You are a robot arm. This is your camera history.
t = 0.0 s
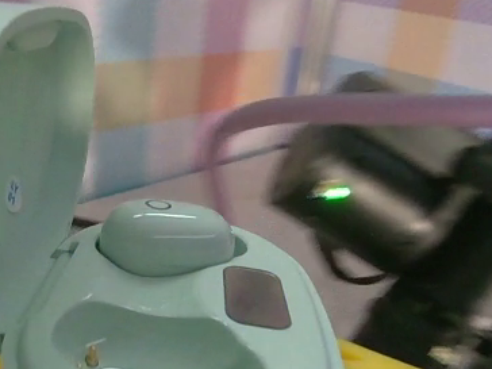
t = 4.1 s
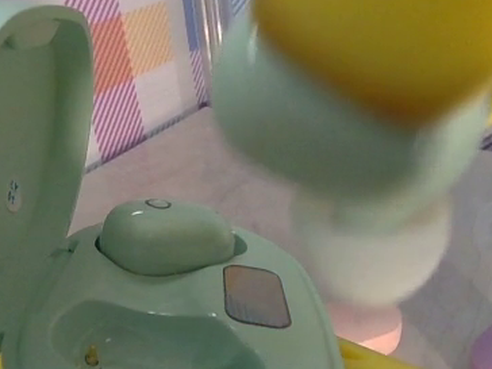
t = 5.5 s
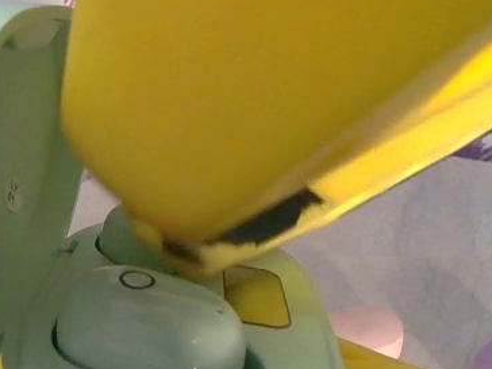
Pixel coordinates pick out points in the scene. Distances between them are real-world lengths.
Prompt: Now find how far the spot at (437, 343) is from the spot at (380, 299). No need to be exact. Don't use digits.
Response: fifty-four millimetres

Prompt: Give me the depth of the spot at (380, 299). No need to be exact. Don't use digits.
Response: four hundred twenty-two millimetres

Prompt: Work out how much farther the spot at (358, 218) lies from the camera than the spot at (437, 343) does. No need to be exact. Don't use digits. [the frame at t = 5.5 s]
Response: one hundred forty-six millimetres

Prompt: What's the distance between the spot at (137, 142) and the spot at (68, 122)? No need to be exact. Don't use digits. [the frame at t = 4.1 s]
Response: six hundred seventy-six millimetres

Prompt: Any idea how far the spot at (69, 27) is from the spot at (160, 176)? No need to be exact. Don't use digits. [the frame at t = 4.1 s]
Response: five hundred fifty-seven millimetres

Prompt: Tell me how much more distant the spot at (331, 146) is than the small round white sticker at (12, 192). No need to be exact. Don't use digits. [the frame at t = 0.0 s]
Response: one hundred thirty-three millimetres

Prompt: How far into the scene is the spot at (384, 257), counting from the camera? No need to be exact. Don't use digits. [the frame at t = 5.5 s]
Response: four hundred seventy millimetres

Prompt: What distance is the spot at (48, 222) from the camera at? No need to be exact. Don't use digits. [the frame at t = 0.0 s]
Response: eighty-eight millimetres

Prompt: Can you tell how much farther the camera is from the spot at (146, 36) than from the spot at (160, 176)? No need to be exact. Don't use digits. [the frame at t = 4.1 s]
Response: one hundred five millimetres

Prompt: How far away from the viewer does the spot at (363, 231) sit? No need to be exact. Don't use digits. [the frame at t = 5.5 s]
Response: five hundred six millimetres

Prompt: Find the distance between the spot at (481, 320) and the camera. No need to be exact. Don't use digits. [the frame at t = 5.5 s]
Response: three hundred ninety-eight millimetres

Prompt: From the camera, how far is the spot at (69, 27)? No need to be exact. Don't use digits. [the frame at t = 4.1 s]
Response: seventy-one millimetres

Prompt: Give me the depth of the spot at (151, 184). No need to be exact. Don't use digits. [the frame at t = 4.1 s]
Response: six hundred six millimetres

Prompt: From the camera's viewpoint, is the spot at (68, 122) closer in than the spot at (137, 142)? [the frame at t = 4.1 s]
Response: yes

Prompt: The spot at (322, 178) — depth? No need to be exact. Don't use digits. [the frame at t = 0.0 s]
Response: two hundred ten millimetres

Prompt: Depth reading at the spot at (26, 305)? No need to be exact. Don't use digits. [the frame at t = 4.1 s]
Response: sixty-two millimetres

